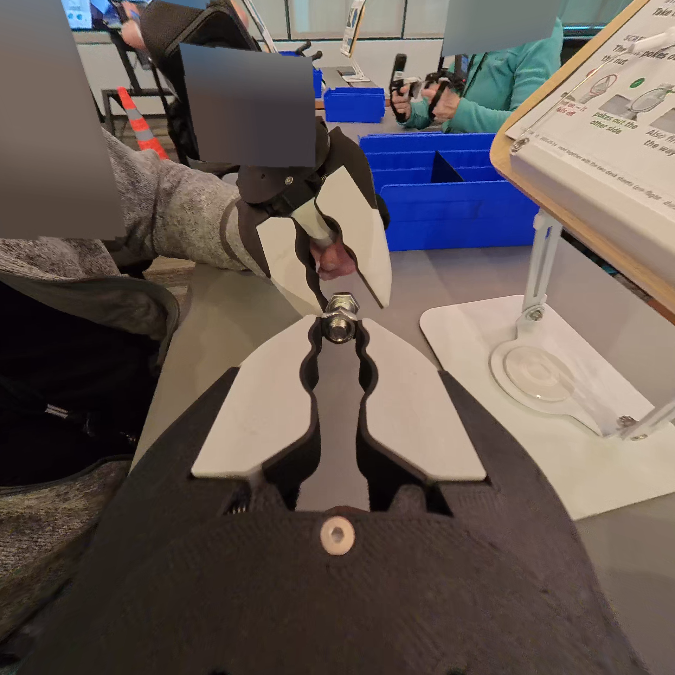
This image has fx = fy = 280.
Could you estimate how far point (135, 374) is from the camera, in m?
0.304 metres
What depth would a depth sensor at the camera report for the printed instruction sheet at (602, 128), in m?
0.187 metres
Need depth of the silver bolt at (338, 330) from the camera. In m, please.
0.130 metres
